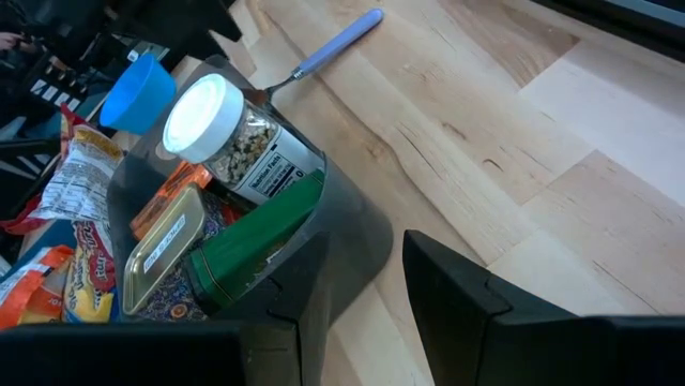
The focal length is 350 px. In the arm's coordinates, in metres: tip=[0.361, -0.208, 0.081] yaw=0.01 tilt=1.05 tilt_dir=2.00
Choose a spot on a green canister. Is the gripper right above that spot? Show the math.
Green canister: at (252, 238)
Spot straight below the gripper: (462, 306)
Offset right in the image ~ -0.065 m
Offset up in the image ~ 0.023 m
Image right, in the arm's axes = (cos(yaw), sin(yaw)) = (cos(0.01), sin(0.01)) = (1.000, 0.010)
Image up, in the arm's axes = (-sin(yaw), cos(yaw)) = (-0.010, 1.000)
Move = offset right * image right + offset up * image up = -0.065 * (1.000, 0.010) + 0.023 * (-0.010, 1.000) = (-0.065, 0.022) m
Goal = tip + move = (0.361, -0.208) + (-0.065, 0.022) = (0.296, -0.186) m
Length of the move = sqrt((-0.065)**2 + 0.022**2) = 0.069 m
Lined up (within 0.02 m)? 0.069 >= 0.02, so no
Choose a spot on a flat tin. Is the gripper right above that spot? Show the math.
Flat tin: at (162, 249)
Spot straight below the gripper: (462, 306)
Offset right in the image ~ -0.127 m
Offset up in the image ~ 0.029 m
Image right, in the arm's axes = (cos(yaw), sin(yaw)) = (cos(0.01), sin(0.01)) = (1.000, 0.010)
Image up, in the arm's axes = (-sin(yaw), cos(yaw)) = (-0.010, 1.000)
Move = offset right * image right + offset up * image up = -0.127 * (1.000, 0.010) + 0.029 * (-0.010, 1.000) = (-0.127, 0.028) m
Goal = tip + move = (0.361, -0.208) + (-0.127, 0.028) = (0.234, -0.180) m
Length of the move = sqrt((-0.127)**2 + 0.028**2) = 0.130 m
Lined up (within 0.02 m)? 0.130 >= 0.02, so no
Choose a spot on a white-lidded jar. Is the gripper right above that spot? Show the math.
White-lidded jar: at (218, 128)
Spot straight below the gripper: (462, 306)
Offset right in the image ~ -0.065 m
Offset up in the image ~ 0.068 m
Image right, in the arm's axes = (cos(yaw), sin(yaw)) = (cos(0.01), sin(0.01)) = (1.000, 0.010)
Image up, in the arm's axes = (-sin(yaw), cos(yaw)) = (-0.010, 1.000)
Move = offset right * image right + offset up * image up = -0.065 * (1.000, 0.010) + 0.068 * (-0.010, 1.000) = (-0.066, 0.067) m
Goal = tip + move = (0.361, -0.208) + (-0.066, 0.067) = (0.295, -0.141) m
Length of the move = sqrt((-0.066)**2 + 0.067**2) = 0.094 m
Lined up (within 0.02 m)? 0.094 >= 0.02, so no
